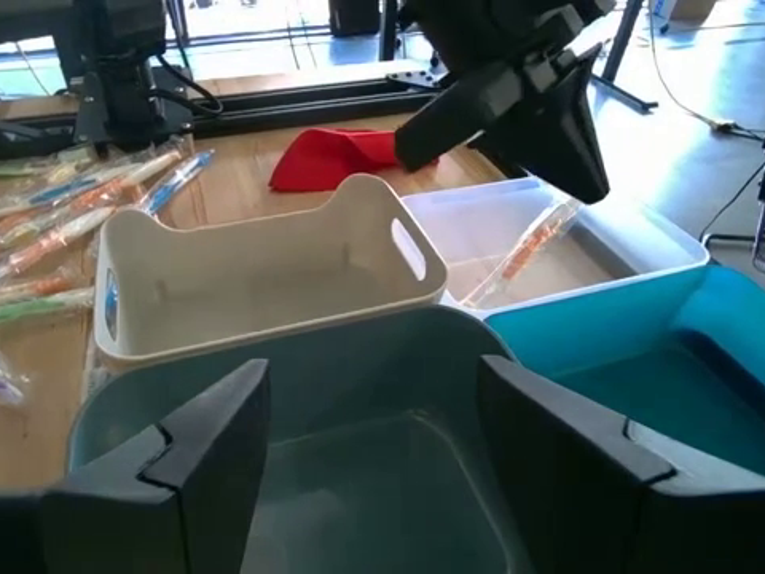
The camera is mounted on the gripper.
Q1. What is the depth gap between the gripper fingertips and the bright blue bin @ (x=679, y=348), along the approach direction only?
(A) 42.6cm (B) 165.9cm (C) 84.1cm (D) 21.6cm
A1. D

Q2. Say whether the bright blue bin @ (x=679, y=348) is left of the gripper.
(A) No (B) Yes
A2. A

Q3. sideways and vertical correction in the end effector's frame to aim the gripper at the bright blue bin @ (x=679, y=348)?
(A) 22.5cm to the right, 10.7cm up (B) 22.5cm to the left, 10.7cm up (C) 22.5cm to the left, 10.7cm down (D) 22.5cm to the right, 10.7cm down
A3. D

